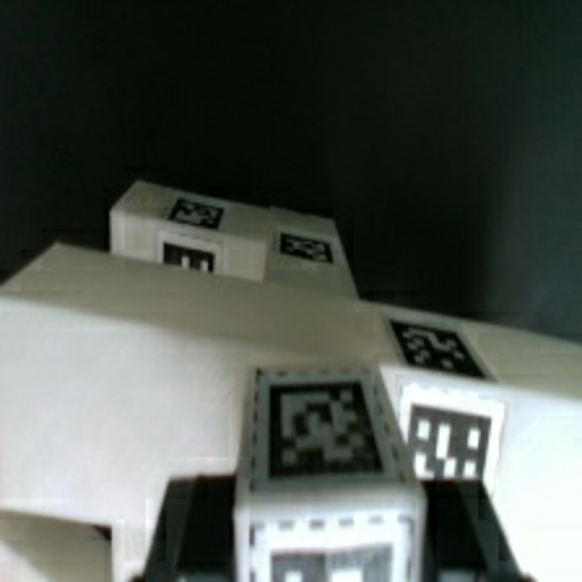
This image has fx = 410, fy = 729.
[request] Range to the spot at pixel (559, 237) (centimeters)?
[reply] ~20.0 centimeters
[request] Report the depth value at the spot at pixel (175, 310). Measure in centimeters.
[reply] ~10.2 centimeters
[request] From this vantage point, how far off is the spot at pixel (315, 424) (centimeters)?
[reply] ~7.5 centimeters
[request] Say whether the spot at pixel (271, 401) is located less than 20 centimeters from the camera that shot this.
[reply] yes
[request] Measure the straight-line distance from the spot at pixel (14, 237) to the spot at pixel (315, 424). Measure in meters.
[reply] ~0.180 meters
